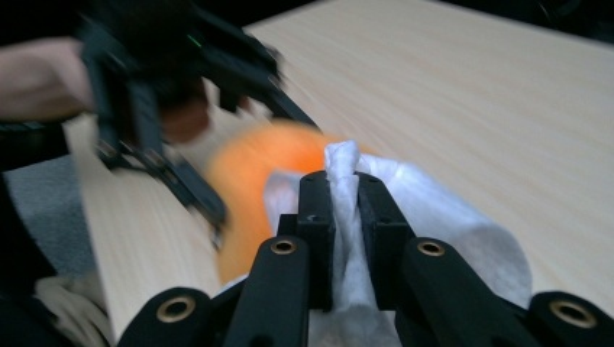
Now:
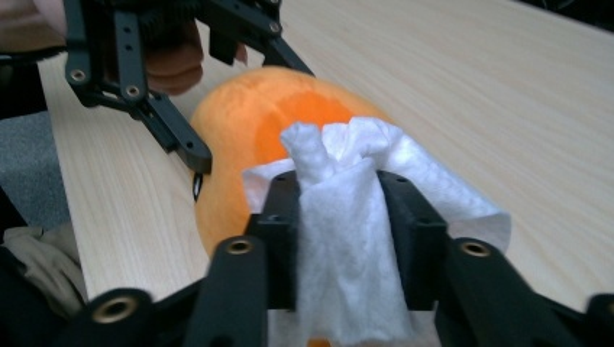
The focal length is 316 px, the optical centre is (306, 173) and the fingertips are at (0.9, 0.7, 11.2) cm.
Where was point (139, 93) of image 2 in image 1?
[157, 156]
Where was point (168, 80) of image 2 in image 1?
[181, 134]
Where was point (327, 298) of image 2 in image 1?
out of view
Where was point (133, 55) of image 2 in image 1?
[150, 122]
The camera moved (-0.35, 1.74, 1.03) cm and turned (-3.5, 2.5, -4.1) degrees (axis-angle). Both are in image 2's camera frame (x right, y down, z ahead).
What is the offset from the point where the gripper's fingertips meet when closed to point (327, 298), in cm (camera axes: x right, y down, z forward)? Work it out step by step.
In image 1: out of view, so can't triangulate
Depth ≈ 7.7 cm
Right of the camera = (x − centre x) × depth / focal length = (327 − 306) × 7.7 / 316 = 0.5 cm
Down from the camera = (y − centre y) × depth / focal length = (298 − 173) × 7.7 / 316 = 3.0 cm
From the fingertips = (right, down, depth) − fingertips = (0.5, 3.0, 7.7) − (0.9, 0.7, 11.2) = (-0.4, 2.3, -3.5) cm
Between the fingers? maybe
